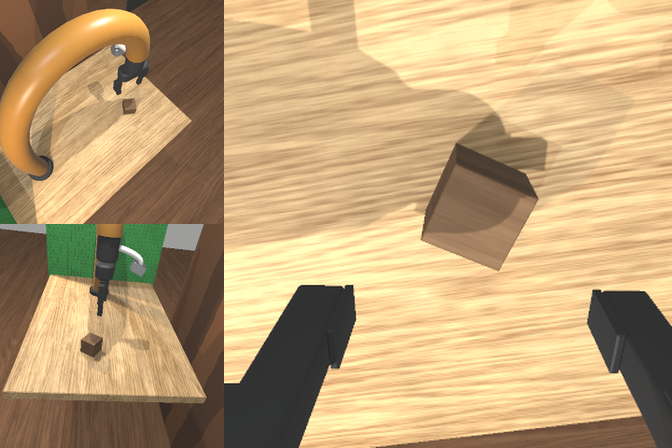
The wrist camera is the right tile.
The block at (478, 208) lies at roughly 23.5 centimetres from the camera.
The point at (357, 337) lies at roughly 33.0 centimetres from the camera.
The point at (541, 30) lies at roughly 24.5 centimetres from the camera.
The point at (355, 90) lies at roughly 25.9 centimetres from the camera.
The point at (453, 112) lies at roughly 26.3 centimetres from the camera.
